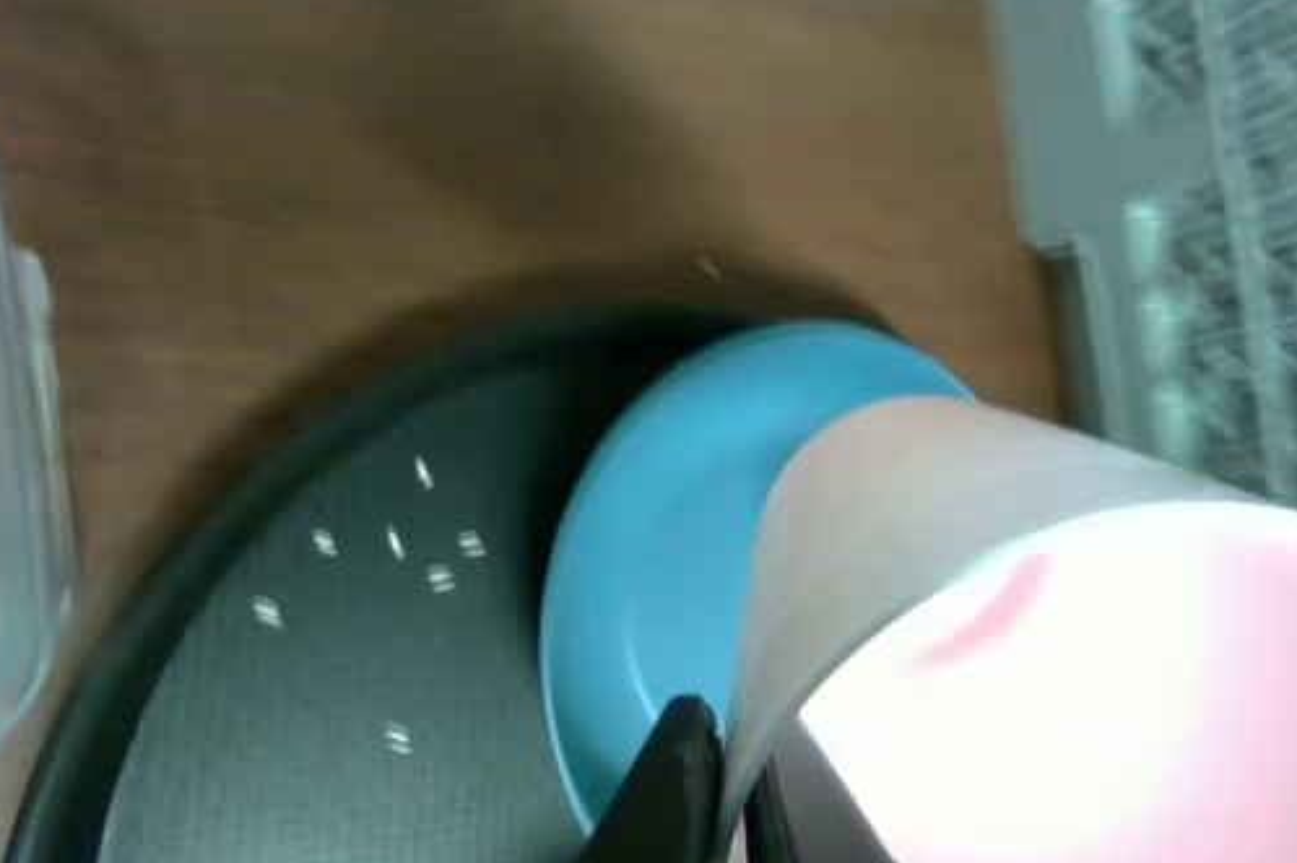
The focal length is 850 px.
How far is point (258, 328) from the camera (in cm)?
25.1
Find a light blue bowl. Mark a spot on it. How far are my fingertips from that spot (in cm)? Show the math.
Where the fingertips would meet: at (723, 740), depth ≈ 9.5 cm
Light blue bowl: at (653, 554), depth ≈ 29.9 cm
Ahead = object depth - fingertip depth = 29.9 - 9.5 = 20.4 cm
Right of the fingertips ≈ -2.7 cm
Down from the fingertips ≈ 0.6 cm
Distance = sqrt(ahead^2 + right^2 + down^2) = sqrt(20.4^2 + (-2.7)^2 + 0.6^2) = 20.6 cm
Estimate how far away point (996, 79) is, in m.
0.411
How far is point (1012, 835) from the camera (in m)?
0.118
